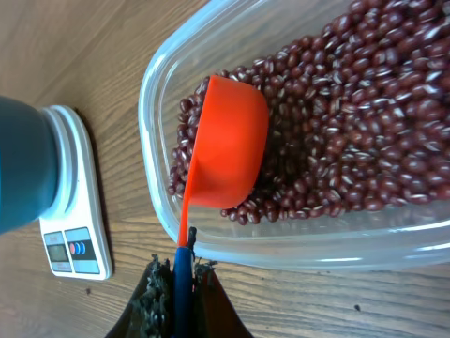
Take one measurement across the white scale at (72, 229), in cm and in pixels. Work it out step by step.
Physical size ~ 21.1 cm
Edge pixels: (52, 106), (81, 278)
Size in the image = sqrt((81 - 52)**2 + (278 - 106)**2) = 174 px
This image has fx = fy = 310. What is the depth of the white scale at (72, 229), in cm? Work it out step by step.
Depth = focal length * physical size / size in the image = 310 * 21.1 / 174 = 37.6 cm
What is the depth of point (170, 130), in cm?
17.5
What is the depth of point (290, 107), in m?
0.164
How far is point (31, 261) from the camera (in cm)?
54.1
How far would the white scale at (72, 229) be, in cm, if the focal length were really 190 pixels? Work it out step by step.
Depth = focal length * physical size / size in the image = 190 * 21.1 / 174 = 23.0 cm
